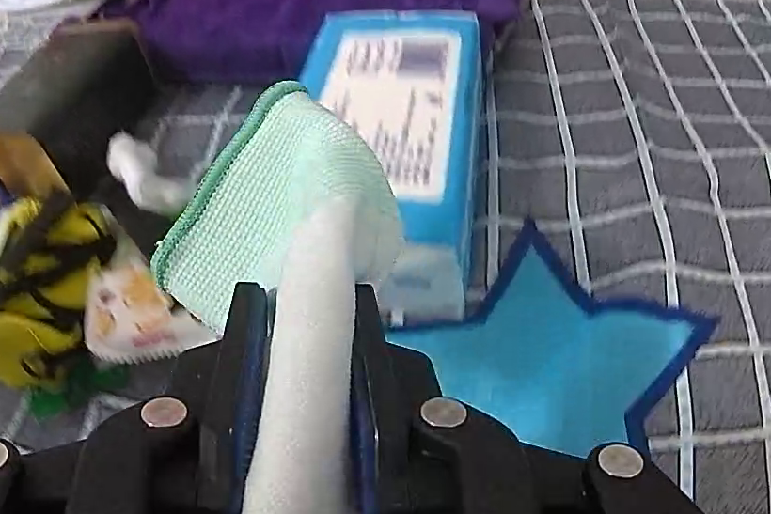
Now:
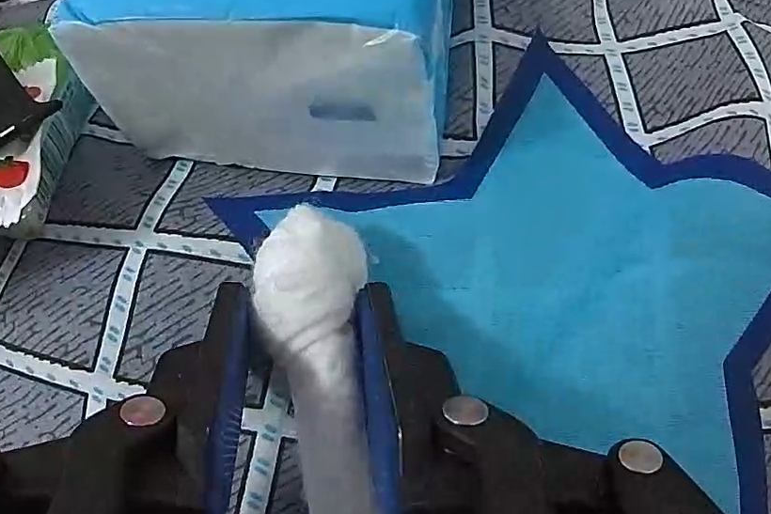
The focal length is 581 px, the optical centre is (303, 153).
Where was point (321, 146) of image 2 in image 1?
[397, 298]
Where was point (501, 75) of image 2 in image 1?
[503, 248]
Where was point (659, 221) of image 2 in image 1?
[592, 337]
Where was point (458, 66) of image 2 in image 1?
[477, 243]
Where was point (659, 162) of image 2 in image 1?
[596, 300]
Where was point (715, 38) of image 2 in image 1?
[645, 215]
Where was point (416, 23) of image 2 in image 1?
[454, 237]
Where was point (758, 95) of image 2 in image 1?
[664, 257]
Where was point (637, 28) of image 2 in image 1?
[595, 208]
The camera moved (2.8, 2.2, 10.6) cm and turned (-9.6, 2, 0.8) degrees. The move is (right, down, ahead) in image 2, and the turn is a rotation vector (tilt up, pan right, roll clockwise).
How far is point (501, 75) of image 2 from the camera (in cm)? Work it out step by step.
Same point in image 1: (503, 248)
Lens distortion: too large to triangulate
Depth ≈ 16.2 cm
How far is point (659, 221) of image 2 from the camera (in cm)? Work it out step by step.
Same point in image 1: (592, 337)
Lens distortion: too large to triangulate
Depth ≈ 11.9 cm
